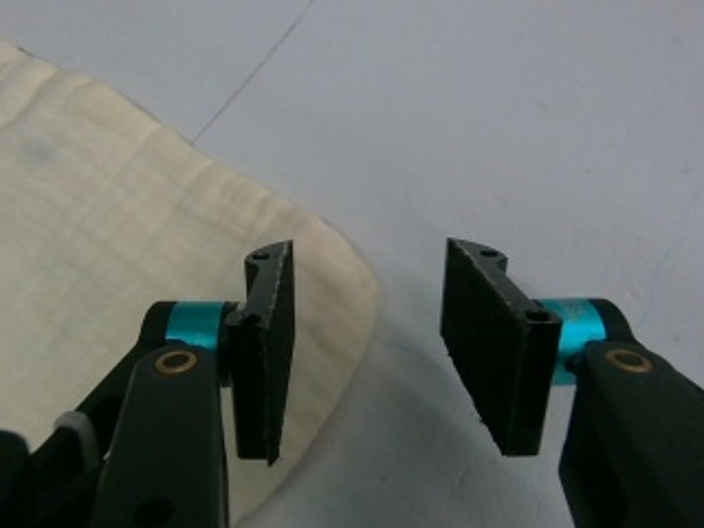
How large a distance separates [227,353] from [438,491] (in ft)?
0.197

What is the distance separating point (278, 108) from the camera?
0.486 feet

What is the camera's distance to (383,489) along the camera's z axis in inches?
4.13

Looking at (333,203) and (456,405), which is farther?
(333,203)

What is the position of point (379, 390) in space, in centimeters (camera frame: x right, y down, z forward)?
(0.6, 3.0, 11.3)

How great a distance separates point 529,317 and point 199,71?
13.6cm

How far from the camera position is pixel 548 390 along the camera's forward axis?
0.237 ft

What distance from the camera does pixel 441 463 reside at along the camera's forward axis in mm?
106

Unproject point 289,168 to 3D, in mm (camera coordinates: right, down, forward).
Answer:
(-19, -28, 139)

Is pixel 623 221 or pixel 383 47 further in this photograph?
pixel 383 47

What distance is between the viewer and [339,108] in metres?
0.146

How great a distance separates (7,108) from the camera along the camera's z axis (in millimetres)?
159

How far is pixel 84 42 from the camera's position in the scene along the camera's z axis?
0.553 ft

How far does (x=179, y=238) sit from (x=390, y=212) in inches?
2.35

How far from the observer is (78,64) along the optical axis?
0.165m

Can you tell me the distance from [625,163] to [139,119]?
0.474 ft

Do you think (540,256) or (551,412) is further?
(540,256)
